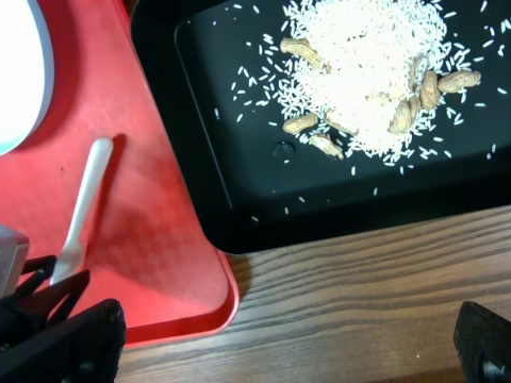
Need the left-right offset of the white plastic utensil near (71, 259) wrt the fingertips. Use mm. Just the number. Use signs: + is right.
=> -201
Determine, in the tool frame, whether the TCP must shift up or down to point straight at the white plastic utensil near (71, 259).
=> down
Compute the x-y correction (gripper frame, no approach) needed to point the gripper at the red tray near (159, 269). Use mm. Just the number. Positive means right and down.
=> (-124, 131)
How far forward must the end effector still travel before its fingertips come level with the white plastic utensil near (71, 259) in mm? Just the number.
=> 186
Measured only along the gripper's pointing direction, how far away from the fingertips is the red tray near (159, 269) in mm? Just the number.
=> 191
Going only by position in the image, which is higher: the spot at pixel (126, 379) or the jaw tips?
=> the jaw tips
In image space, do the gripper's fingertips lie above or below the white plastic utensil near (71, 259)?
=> below
